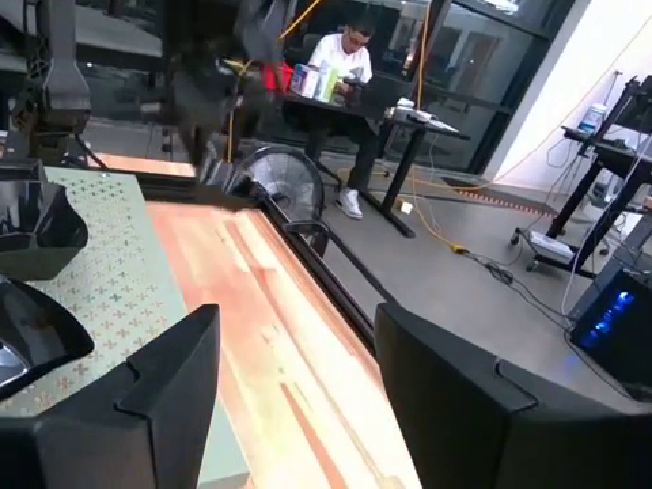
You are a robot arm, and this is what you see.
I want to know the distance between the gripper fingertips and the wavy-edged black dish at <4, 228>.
About 0.256 m from the wavy-edged black dish at <4, 228>.

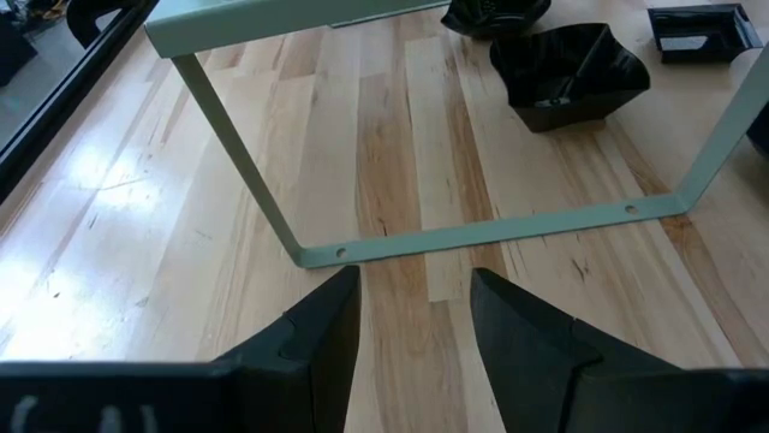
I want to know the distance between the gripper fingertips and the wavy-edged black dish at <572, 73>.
About 0.266 m from the wavy-edged black dish at <572, 73>.

